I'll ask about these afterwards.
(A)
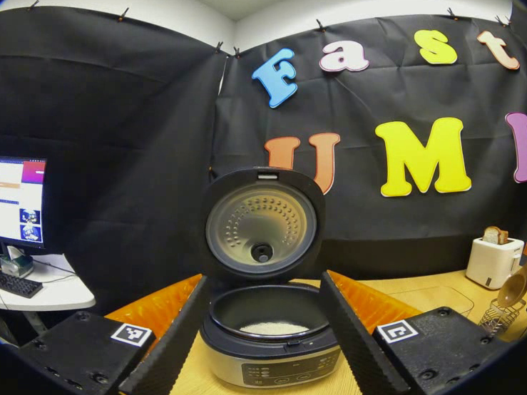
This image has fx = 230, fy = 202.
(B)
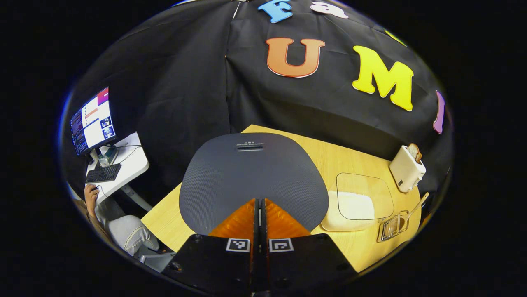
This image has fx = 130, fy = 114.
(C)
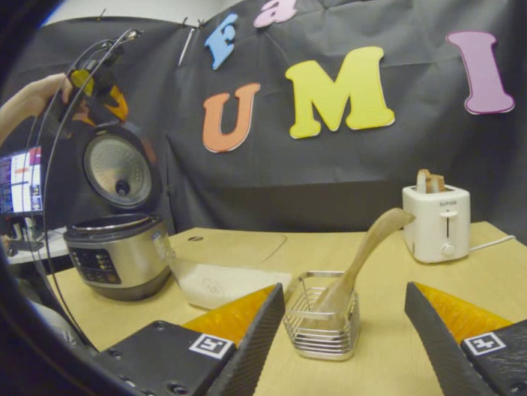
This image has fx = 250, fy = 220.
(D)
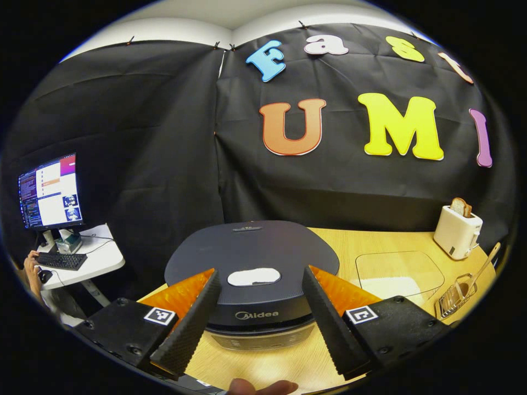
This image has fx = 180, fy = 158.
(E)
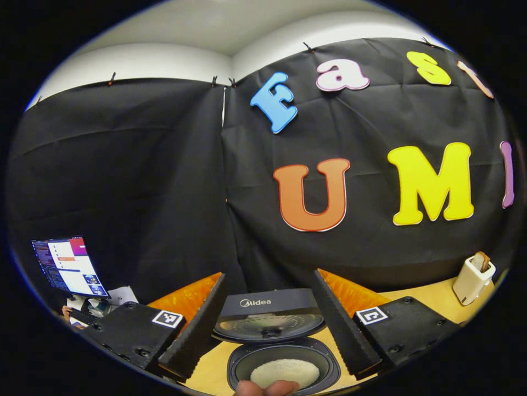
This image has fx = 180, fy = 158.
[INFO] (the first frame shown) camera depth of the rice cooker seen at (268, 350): 205 millimetres
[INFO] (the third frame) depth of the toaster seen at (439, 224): 379 millimetres
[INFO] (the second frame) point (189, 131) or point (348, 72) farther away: Point (189, 131)
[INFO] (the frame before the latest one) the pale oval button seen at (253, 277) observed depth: 163 millimetres
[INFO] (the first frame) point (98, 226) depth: 681 millimetres
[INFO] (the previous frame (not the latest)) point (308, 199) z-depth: 705 millimetres
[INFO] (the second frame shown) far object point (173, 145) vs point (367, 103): Point (173, 145)
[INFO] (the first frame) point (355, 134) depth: 748 millimetres
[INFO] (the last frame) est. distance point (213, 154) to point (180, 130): 220 millimetres
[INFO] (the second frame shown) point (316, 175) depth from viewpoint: 158 millimetres
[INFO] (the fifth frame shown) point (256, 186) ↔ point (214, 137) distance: 380 millimetres
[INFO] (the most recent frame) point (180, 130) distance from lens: 714 millimetres
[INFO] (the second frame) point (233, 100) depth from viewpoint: 780 millimetres
